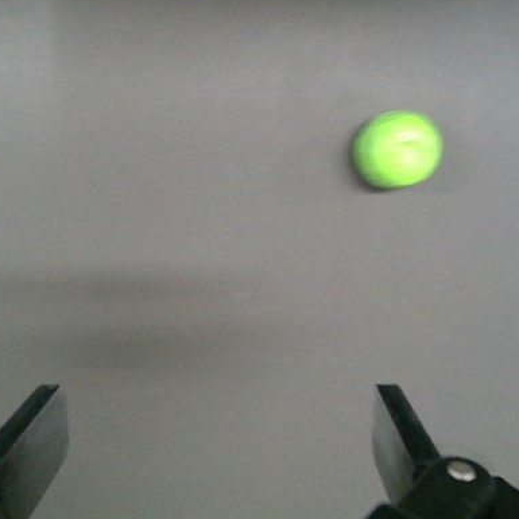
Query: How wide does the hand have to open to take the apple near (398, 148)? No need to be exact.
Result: around 8 centimeters
